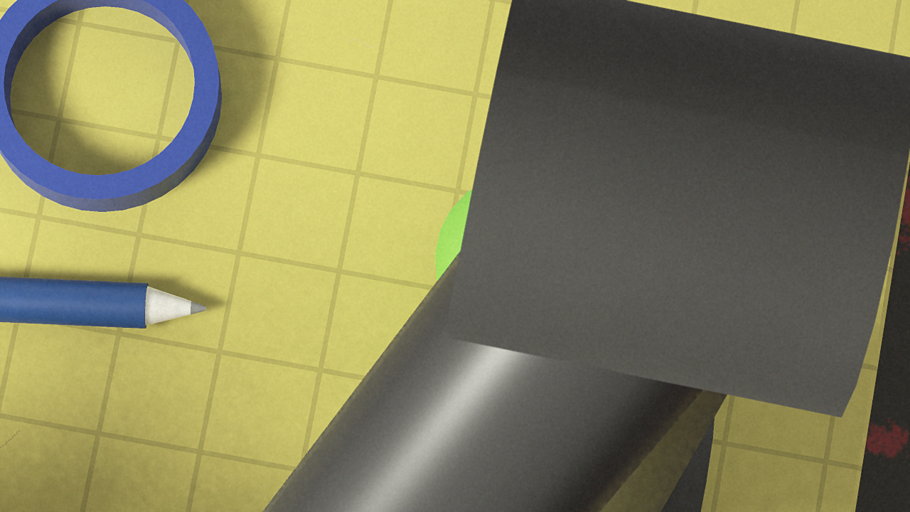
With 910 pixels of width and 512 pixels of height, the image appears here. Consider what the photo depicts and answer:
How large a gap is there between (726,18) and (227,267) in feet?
0.75

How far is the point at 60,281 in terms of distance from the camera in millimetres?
1334

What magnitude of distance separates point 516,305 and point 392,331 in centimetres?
59.2

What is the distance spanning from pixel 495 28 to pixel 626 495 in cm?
39.7

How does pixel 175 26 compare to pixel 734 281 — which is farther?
pixel 175 26

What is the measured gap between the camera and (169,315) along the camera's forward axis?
1.33 m

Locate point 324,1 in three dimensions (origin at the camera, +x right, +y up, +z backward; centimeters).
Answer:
(-5.3, 10.4, -137.4)

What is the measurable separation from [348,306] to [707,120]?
24.15 inches

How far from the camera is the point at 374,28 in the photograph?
1372 millimetres

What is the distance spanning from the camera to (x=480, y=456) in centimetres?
79.6

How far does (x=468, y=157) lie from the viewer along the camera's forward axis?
1.36 meters

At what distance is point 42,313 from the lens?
1330 millimetres

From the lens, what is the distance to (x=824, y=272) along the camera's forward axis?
744 mm

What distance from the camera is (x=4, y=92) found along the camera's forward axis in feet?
4.40

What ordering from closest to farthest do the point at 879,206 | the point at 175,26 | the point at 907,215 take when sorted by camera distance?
the point at 879,206 < the point at 175,26 < the point at 907,215

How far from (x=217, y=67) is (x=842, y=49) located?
1.971 ft

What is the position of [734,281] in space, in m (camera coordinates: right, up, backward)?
(0.062, -0.006, -0.746)

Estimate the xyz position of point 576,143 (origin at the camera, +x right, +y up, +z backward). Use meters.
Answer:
(0.027, 0.025, -0.744)

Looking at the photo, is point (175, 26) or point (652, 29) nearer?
point (652, 29)

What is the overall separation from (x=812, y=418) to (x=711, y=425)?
146mm

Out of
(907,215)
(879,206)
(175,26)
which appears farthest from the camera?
(907,215)

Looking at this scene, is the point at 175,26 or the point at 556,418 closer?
the point at 556,418

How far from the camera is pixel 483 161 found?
0.74 metres
